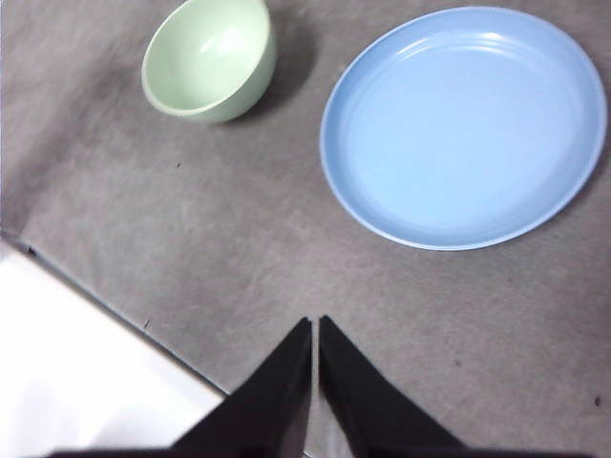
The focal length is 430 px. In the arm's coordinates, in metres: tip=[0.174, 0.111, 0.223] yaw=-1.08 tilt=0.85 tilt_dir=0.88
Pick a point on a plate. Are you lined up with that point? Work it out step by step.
Plate: pixel (465, 125)
Where the gripper would land if it went straight down: (429, 376)
Error right in the image ≈ 0.047 m
Error up in the image ≈ 0.186 m
Image right, in the arm's axes = (cos(yaw), sin(yaw)) = (cos(-1.08), sin(-1.08)) = (0.471, -0.882)
Image up, in the arm's axes = (-sin(yaw), cos(yaw)) = (0.882, 0.471)
Move = error right * image right + error up * image up = 0.047 * (0.471, -0.882) + 0.186 * (0.882, 0.471) = (0.186, 0.046) m
Target = tip + move = (0.174, 0.111) + (0.186, 0.046) = (0.360, 0.157) m
Distance to move = sqrt(0.186^2 + 0.046^2) = 0.192 m
Lined up (within 0.02 m)? 0.192 >= 0.02, so no
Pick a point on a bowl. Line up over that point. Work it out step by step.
Bowl: pixel (211, 57)
Where the gripper would land if it went straight down: (429, 376)
Error right in the image ≈ -0.188 m
Error up in the image ≈ 0.316 m
Image right, in the arm's axes = (cos(yaw), sin(yaw)) = (cos(-1.08), sin(-1.08)) = (0.471, -0.882)
Image up, in the arm's axes = (-sin(yaw), cos(yaw)) = (0.882, 0.471)
Move = error right * image right + error up * image up = -0.188 * (0.471, -0.882) + 0.316 * (0.882, 0.471) = (0.190, 0.315) m
Target = tip + move = (0.174, 0.111) + (0.190, 0.315) = (0.364, 0.426) m
Distance to move = sqrt(0.190^2 + 0.315^2) = 0.368 m
Lined up before moving (within 0.02 m)? 0.368 >= 0.02, so no
